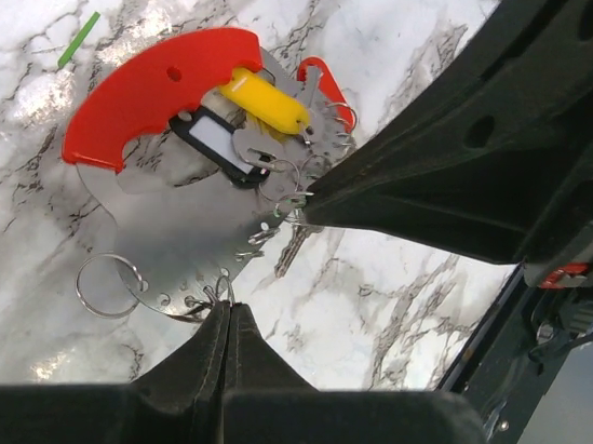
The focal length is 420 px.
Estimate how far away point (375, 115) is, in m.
0.260
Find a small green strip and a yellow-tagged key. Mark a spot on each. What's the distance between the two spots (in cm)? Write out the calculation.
Small green strip: pixel (90, 24), depth ≈ 16.9 cm
Yellow-tagged key: pixel (248, 91), depth ≈ 19.0 cm
Gap across the image ≈ 6.7 cm
Depth gap = 19.0 - 16.9 = 2.1 cm
Distance = sqrt(gap across the image^2 + depth gap^2) = sqrt(6.7^2 + 2.1^2) = 7.0 cm
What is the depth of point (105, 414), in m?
0.033
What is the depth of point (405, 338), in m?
0.304
